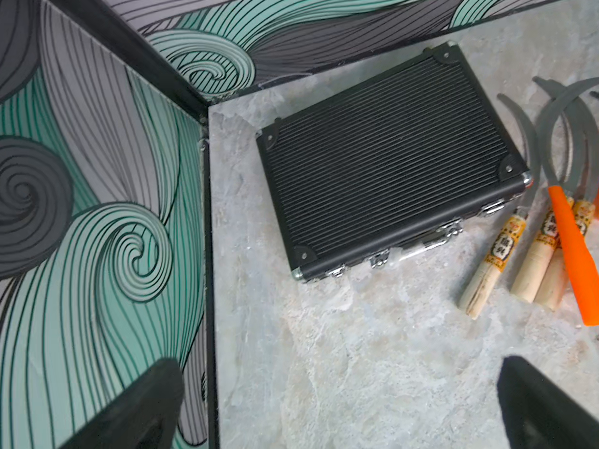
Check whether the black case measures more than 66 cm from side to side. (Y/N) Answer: N.
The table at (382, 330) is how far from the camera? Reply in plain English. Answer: 40.6 cm or so.
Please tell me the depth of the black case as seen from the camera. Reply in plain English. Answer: Its depth is about 40.0 cm.
